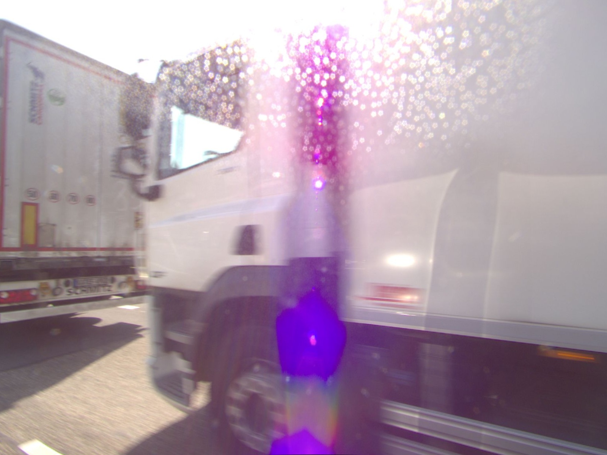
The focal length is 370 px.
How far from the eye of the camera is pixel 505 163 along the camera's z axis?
142 cm

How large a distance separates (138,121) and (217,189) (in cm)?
73

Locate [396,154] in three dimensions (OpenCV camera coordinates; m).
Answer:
(0.43, -0.32, 1.70)

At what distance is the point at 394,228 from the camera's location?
67.3 inches

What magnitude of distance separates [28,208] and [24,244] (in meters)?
0.45

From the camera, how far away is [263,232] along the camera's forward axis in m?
2.13

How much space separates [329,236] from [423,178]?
0.75 metres

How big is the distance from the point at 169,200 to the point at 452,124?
6.69 feet

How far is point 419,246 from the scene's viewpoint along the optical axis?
4.94 ft

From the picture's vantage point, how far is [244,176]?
2.38 metres

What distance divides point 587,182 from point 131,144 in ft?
7.92

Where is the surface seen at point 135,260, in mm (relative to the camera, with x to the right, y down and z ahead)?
(-1245, 235, 2790)

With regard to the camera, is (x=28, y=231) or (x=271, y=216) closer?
(x=271, y=216)

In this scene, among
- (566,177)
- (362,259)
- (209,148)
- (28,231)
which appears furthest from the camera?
(28,231)

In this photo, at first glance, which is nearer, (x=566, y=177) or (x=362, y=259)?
(x=566, y=177)

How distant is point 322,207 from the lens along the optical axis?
7.19 ft

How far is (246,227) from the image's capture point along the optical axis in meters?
2.22

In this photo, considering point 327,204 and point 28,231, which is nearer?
point 327,204

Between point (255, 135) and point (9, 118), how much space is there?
415cm

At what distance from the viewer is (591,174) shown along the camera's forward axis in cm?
121

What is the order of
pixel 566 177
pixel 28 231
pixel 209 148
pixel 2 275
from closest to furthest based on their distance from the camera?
pixel 566 177 → pixel 209 148 → pixel 28 231 → pixel 2 275

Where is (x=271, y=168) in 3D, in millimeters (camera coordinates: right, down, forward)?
(-189, -341, 2248)

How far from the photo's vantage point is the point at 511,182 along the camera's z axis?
1679 millimetres
